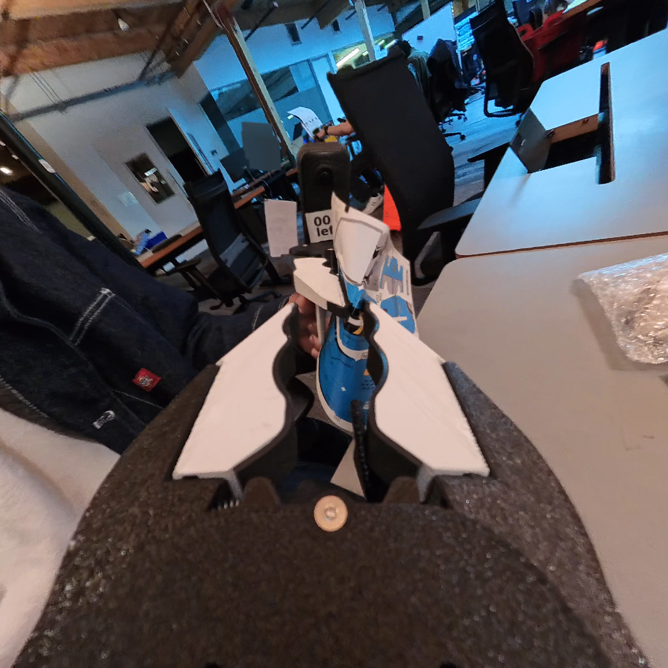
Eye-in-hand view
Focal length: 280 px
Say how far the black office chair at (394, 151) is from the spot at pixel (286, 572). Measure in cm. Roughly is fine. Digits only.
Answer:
98
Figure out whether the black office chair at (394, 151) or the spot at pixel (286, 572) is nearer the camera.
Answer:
spot at pixel (286, 572)
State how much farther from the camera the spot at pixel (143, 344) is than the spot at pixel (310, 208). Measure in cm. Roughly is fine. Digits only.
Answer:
5
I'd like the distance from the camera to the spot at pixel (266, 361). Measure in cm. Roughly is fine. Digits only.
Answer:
9
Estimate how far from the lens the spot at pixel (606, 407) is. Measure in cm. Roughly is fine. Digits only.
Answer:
20
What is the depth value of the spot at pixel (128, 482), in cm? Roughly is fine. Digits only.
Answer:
6
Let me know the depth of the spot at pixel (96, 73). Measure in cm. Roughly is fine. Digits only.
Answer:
469
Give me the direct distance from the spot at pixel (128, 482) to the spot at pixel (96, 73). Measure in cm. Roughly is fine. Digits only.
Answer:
751
